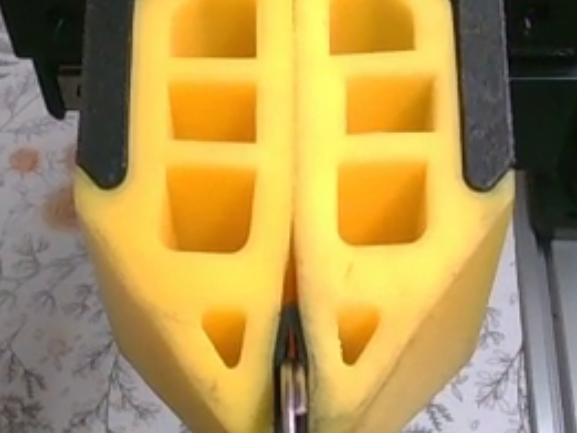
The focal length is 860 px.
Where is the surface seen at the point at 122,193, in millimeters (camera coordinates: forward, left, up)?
(98, 19, 3)

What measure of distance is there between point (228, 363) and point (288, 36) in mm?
40

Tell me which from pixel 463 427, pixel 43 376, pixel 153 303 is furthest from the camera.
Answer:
pixel 43 376

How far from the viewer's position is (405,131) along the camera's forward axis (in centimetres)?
10.8

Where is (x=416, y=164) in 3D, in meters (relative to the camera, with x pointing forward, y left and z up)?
(0.099, -0.015, 0.006)

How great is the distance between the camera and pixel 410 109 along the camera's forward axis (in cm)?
10.6

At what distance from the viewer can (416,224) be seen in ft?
0.34

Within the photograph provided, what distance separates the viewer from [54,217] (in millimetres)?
508

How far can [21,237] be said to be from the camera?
499 millimetres

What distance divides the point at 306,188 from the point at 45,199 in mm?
446

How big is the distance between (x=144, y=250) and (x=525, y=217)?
0.42 meters

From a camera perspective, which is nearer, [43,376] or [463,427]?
[463,427]

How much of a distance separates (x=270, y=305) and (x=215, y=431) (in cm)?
1.6

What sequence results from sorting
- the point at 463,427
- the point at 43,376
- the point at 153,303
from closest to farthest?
the point at 153,303 < the point at 463,427 < the point at 43,376

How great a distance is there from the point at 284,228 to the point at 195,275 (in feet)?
0.04

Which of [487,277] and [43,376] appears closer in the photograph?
[487,277]

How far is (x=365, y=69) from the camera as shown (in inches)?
4.03

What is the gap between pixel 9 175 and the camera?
0.53 m

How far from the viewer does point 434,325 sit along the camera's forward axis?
3.79 inches

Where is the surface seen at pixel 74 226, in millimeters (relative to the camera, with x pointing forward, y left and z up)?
(502, 125, -6)

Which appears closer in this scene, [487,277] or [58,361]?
[487,277]

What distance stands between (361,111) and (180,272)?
30mm

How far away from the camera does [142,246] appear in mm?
96
